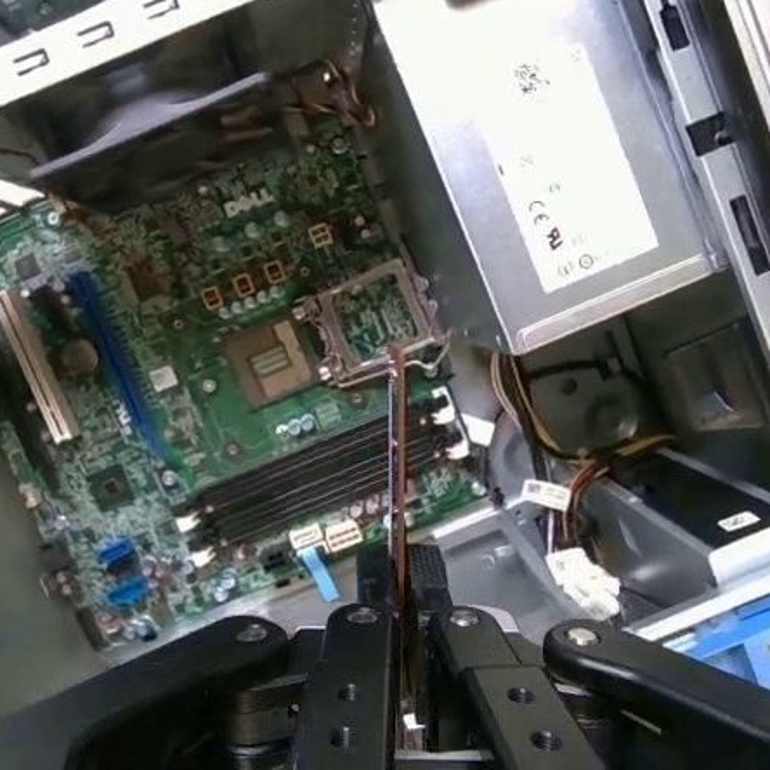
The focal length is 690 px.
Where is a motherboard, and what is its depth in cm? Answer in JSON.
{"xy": [174, 358], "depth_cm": 37.7}
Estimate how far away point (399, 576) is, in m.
0.147
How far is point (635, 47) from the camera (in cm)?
22.8
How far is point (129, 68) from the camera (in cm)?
22.6
